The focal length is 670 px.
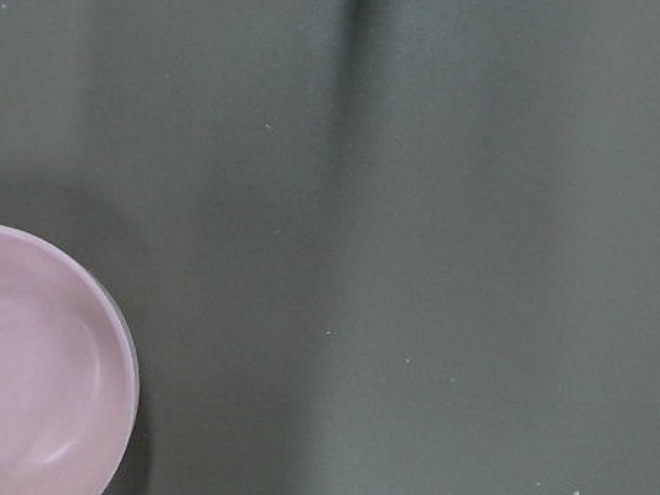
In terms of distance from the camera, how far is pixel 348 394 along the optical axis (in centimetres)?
31.4

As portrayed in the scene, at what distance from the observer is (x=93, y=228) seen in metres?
0.32

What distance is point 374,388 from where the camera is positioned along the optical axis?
12.36 inches

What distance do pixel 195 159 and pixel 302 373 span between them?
0.376 feet

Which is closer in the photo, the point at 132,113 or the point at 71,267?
the point at 71,267

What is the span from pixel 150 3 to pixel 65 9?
4.2 cm

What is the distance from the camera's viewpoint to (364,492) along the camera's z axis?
311mm

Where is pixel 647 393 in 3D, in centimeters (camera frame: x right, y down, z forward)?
(14.7, 6.8, 31.3)

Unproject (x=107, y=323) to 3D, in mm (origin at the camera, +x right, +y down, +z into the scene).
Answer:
(-98, 34, 289)

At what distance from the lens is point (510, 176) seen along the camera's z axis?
1.047 feet

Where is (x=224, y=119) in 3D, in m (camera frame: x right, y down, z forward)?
(-0.051, -0.062, 0.321)

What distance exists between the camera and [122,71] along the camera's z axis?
1.059 ft

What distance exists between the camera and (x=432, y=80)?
322mm

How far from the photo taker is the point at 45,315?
31.3 centimetres

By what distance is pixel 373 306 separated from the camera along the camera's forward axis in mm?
316

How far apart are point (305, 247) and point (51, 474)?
0.16 metres

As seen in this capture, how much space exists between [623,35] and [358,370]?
200 millimetres

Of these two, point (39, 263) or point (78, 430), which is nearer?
point (39, 263)

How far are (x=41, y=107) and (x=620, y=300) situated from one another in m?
0.29

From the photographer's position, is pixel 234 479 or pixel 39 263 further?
pixel 234 479

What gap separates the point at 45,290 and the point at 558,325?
0.24 meters
